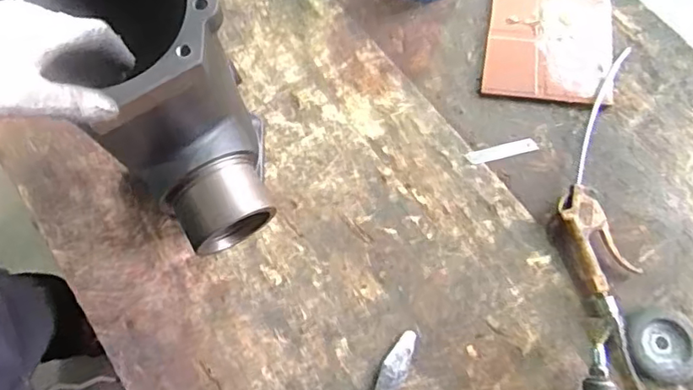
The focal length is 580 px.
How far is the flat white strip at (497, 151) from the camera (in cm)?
83.4
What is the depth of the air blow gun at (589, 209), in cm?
79.6
